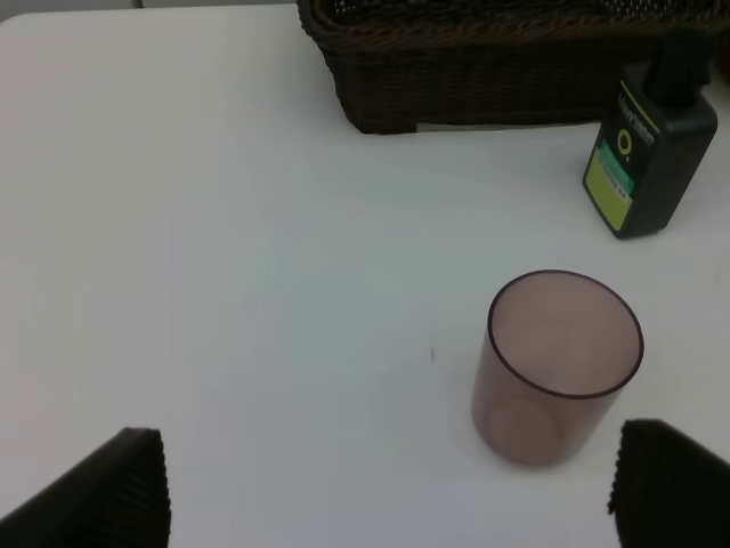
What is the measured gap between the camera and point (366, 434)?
1.240 ft

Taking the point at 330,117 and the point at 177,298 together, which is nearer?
the point at 177,298

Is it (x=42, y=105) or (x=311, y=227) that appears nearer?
(x=311, y=227)

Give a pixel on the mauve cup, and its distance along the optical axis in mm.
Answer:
[559, 365], 369 mm

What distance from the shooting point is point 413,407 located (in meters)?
0.389

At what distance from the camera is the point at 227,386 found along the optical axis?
396 millimetres

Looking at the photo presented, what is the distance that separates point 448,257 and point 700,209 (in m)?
0.186

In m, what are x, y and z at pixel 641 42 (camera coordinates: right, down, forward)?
(0.184, -0.150, 0.464)

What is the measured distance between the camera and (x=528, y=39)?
1.496 feet

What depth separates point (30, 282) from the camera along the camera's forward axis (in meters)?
0.443

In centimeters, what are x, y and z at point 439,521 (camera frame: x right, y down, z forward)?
(3.8, 12.5, 34.8)

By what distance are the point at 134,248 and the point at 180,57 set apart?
219 millimetres

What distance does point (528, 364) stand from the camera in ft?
1.236

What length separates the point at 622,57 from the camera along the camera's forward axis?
479 mm

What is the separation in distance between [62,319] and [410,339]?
212 millimetres

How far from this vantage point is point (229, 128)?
21.37 inches

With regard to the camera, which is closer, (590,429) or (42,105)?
(590,429)

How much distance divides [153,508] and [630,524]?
73 millimetres
